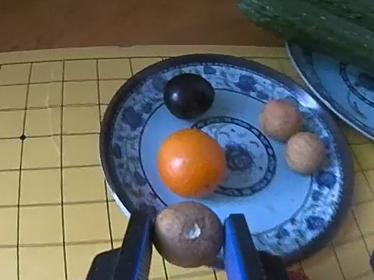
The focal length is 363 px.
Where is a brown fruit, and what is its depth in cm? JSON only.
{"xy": [189, 235], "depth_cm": 11.1}
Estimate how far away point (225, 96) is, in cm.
24.0
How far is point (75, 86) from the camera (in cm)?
23.0
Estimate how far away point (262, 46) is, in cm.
29.6
